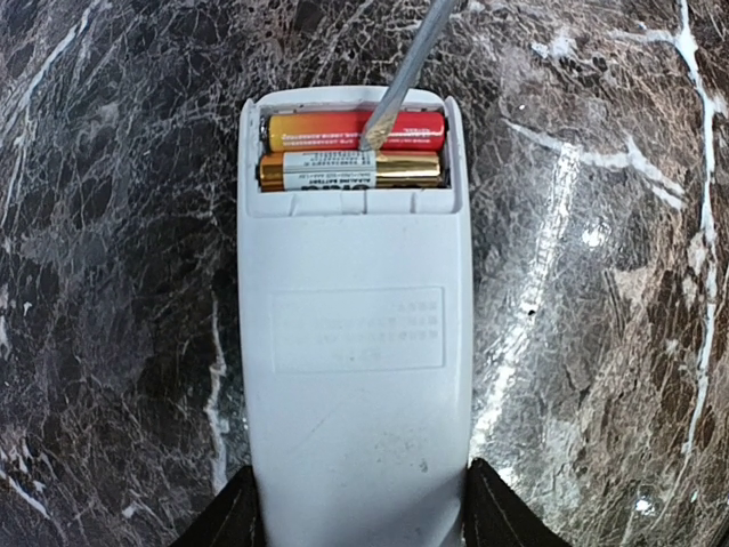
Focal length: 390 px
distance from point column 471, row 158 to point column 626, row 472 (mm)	120
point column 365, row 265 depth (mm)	84
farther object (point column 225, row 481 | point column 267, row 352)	point column 225, row 481
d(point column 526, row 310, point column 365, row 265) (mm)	50
